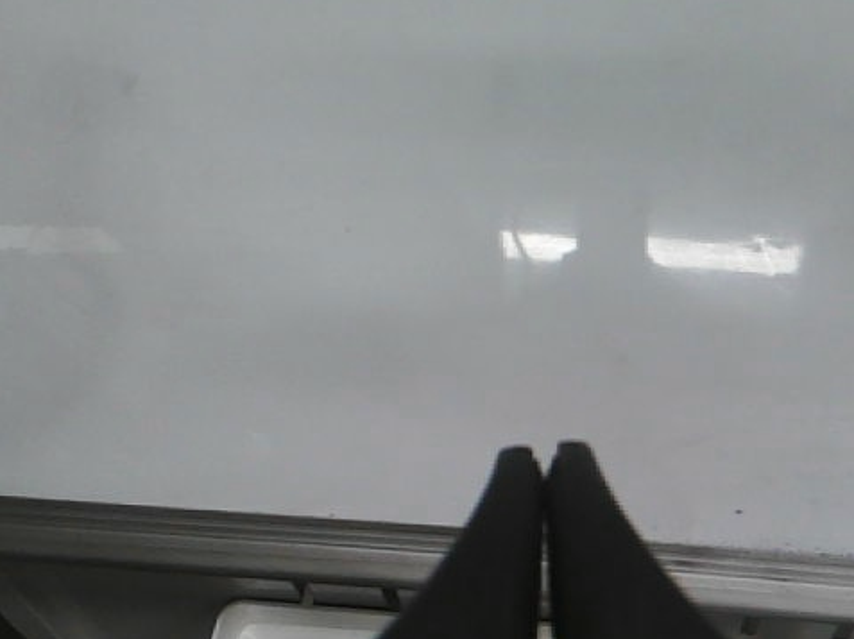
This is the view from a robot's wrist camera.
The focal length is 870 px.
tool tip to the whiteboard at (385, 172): 6.5 in
